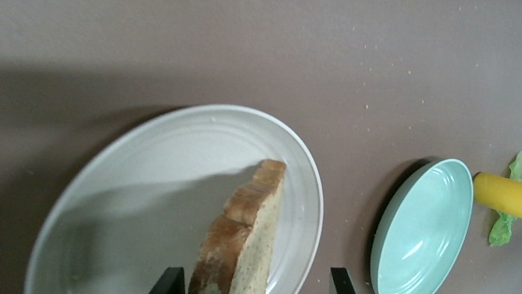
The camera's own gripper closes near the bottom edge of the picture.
To be level with the blue plate at column 423, row 227, the gripper must still advance 12.2 in.
Along the gripper's own axes, the bread slice at column 227, row 283 is offset from the fingertips by 0.4 in to the left, 0.4 in up and 0.8 in back.
The lateral correction needed for the blue plate at column 423, row 227 is to the right.
